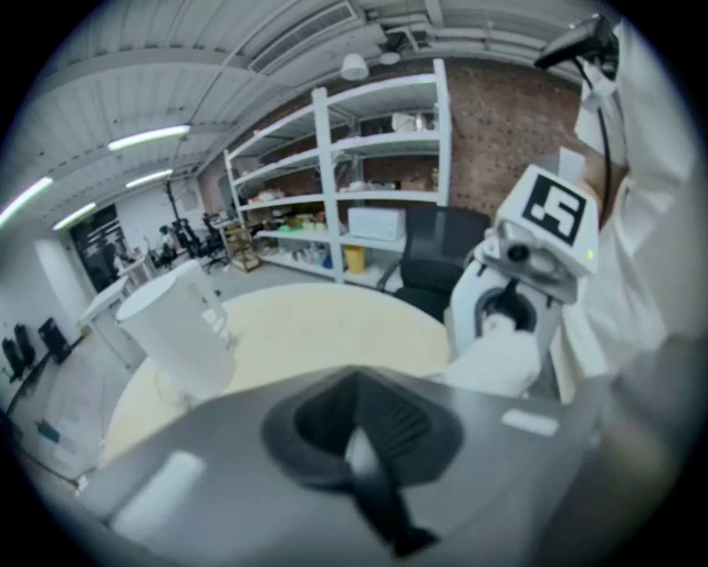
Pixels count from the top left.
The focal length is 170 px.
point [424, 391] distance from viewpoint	6.9 cm
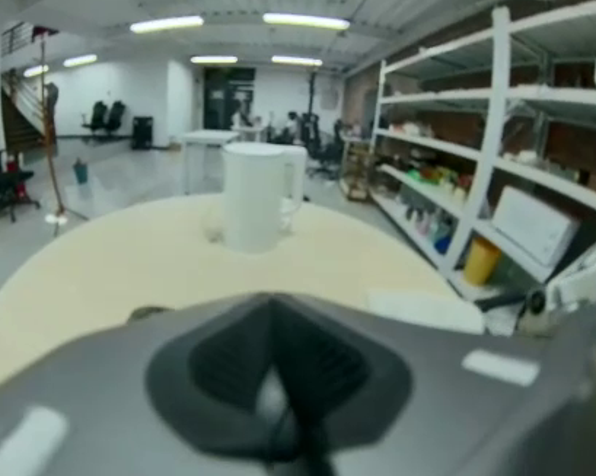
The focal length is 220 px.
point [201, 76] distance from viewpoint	408.5 cm
